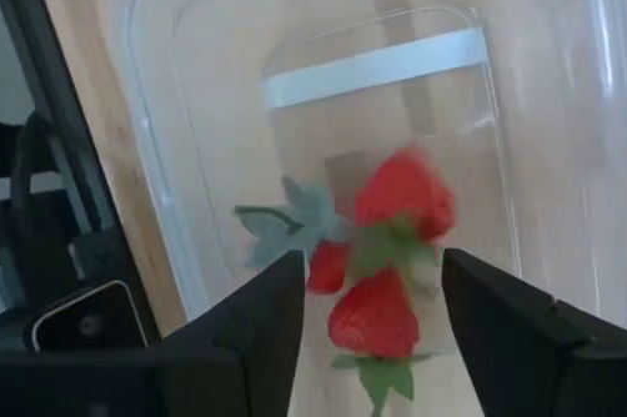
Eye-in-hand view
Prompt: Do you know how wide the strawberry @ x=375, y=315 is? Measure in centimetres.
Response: 2.9 centimetres.

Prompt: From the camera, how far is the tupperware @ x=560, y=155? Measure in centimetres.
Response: 14.0 centimetres.

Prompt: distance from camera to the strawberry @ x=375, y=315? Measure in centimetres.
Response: 13.6 centimetres.

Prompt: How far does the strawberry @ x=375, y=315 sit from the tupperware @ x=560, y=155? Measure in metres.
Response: 0.084 metres.

